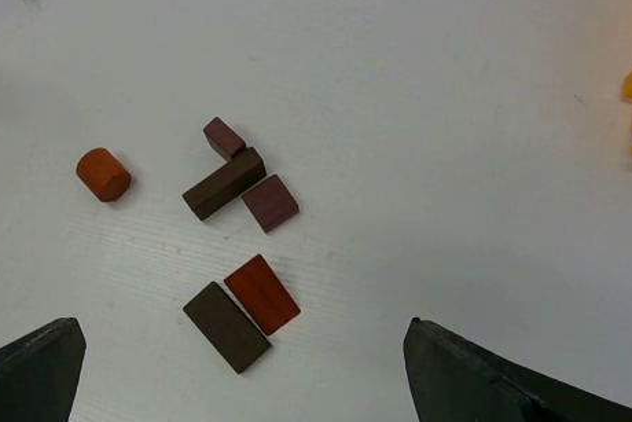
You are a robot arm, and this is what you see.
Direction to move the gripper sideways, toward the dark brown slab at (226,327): left.
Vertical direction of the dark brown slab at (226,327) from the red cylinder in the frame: down
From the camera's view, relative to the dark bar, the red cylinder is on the left.
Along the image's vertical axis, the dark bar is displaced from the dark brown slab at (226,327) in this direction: up.
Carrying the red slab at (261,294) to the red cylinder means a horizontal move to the left in the frame.
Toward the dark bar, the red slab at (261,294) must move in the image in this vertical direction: up.
